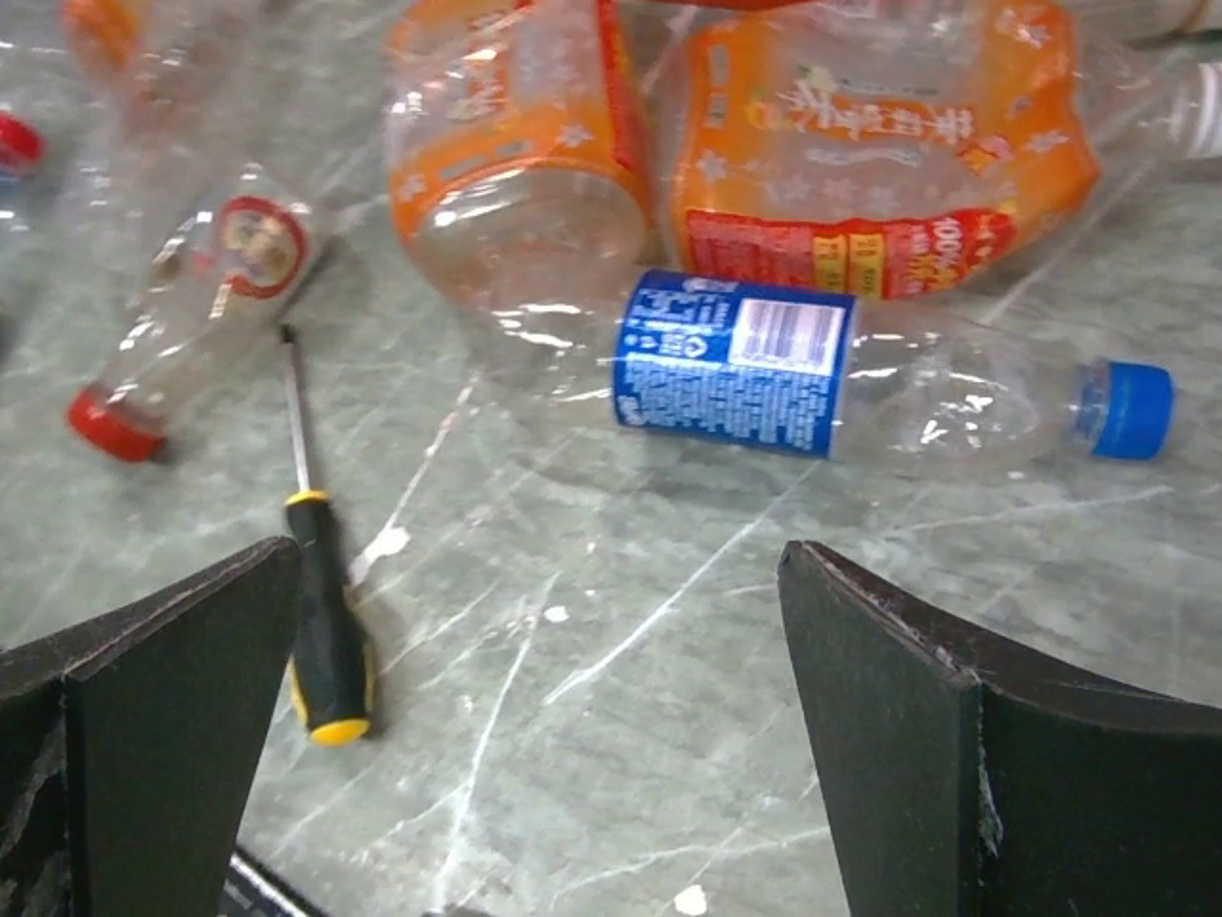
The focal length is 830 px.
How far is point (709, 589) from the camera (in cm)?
30.3
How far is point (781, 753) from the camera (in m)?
0.277
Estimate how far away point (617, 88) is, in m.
0.320
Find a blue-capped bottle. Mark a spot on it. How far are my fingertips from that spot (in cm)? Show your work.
Where the fingertips would meet: pixel (540, 559), depth ≈ 14.9 cm
Blue-capped bottle: pixel (875, 383), depth ≈ 26.2 cm
Ahead = object depth - fingertip depth = 26.2 - 14.9 = 11.3 cm
Right of the fingertips ≈ 10.2 cm
Down from the fingertips ≈ -4.1 cm
Distance = √(ahead² + right² + down²) = √(11.3² + 10.2² + (-4.1)²) = 15.8 cm
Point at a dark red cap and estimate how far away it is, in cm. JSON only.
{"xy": [104, 428], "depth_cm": 36.4}
